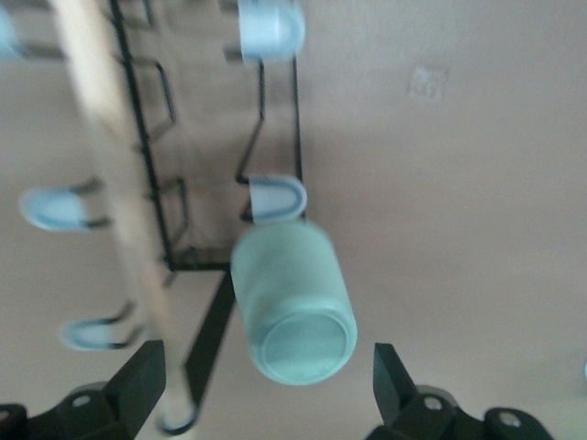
### Is pixel (128, 177) nearer to the camera than pixel (180, 233), or the other way round?
pixel (128, 177)

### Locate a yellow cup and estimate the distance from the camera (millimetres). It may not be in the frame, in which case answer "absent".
absent

### Pixel (86, 390) is how far from pixel (242, 348)? A rough figure will do.
roughly 278mm

### Work out how far the small mint green plastic cup is from the camera's viewpoint. A rough figure will do. It may not be in the frame, in which case answer "absent".
roughly 177mm

